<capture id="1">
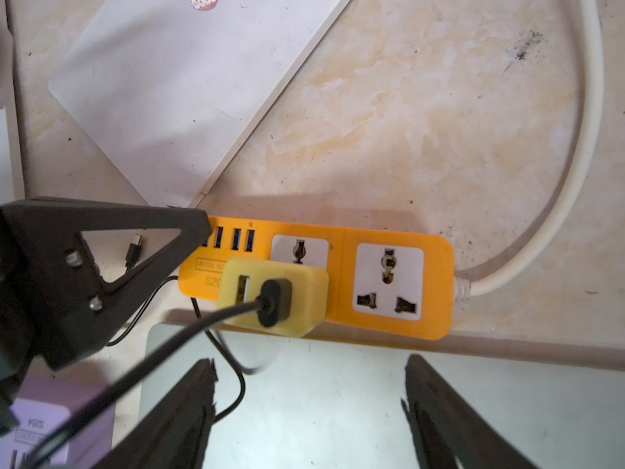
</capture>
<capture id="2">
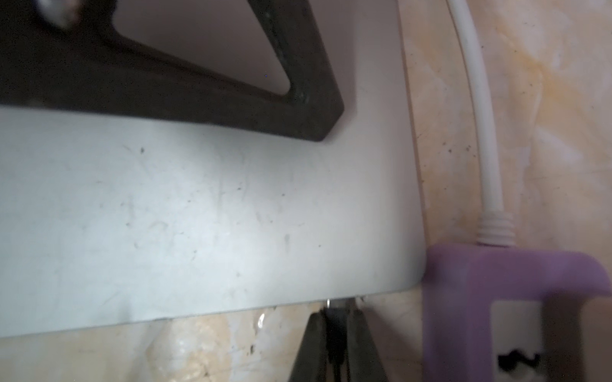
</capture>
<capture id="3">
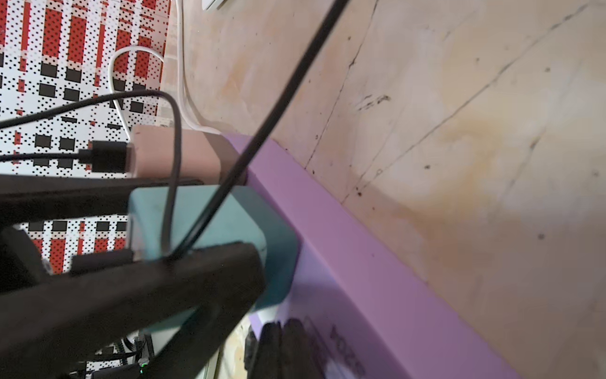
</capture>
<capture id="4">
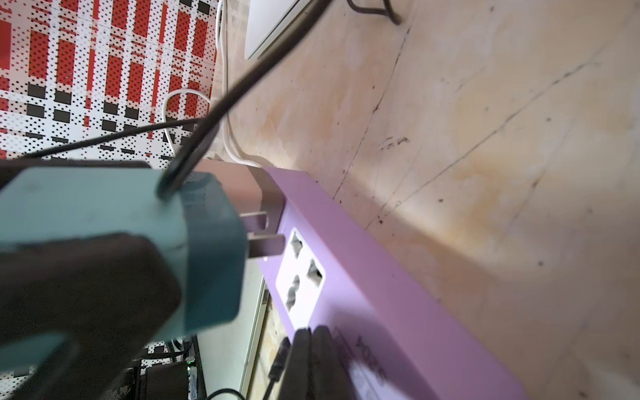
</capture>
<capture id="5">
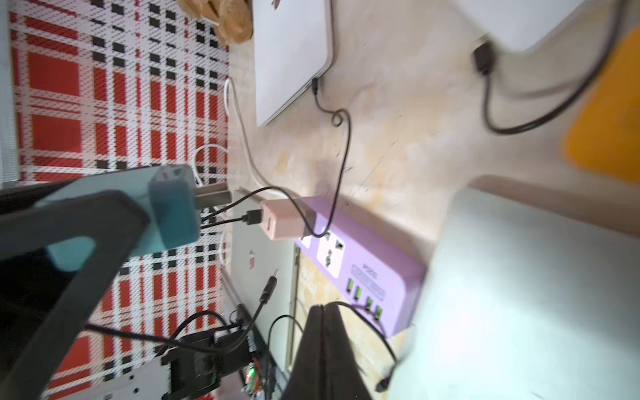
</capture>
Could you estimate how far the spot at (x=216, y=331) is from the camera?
Depth: 42.0cm.
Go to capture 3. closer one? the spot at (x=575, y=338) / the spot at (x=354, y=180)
It's the spot at (x=575, y=338).
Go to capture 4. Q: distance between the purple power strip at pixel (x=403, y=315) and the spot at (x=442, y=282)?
approx 1.7cm
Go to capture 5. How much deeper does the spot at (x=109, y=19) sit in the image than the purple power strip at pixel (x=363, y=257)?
That's about 34.4cm.
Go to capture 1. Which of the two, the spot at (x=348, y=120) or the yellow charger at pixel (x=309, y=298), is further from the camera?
The spot at (x=348, y=120), I'd say.
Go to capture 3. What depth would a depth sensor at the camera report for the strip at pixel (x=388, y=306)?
That's 8.3cm.
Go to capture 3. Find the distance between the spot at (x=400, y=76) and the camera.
Roughly 9.6cm from the viewpoint.
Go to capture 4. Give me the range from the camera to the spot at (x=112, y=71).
Roughly 49.0cm from the viewpoint.
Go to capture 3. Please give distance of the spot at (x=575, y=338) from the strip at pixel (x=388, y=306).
~3.5cm
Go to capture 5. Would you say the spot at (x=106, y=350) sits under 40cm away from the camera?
no
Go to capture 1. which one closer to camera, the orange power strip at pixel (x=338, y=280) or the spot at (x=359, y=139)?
It looks like the orange power strip at pixel (x=338, y=280) is nearer.
